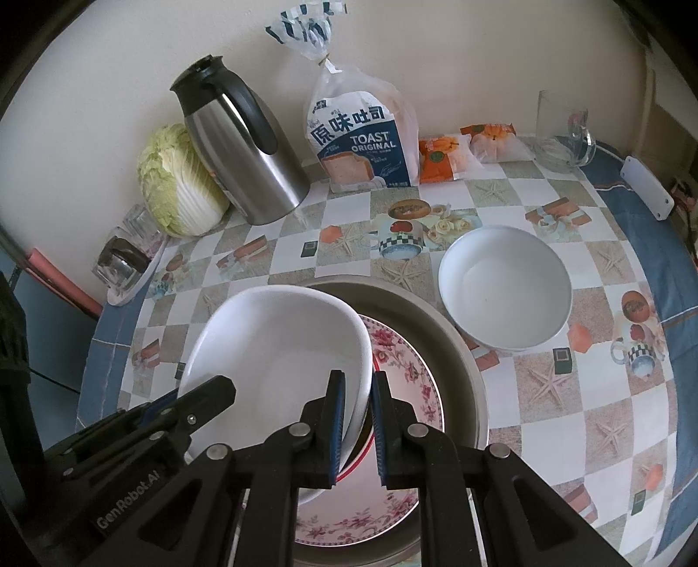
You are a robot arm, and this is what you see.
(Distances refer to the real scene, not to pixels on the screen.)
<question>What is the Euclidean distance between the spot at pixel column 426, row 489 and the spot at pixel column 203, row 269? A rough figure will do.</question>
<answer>Approximately 44 cm.</answer>
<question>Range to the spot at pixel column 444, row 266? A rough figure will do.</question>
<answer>Approximately 21 cm.</answer>
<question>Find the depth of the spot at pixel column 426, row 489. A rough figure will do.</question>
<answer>Approximately 5 cm.</answer>
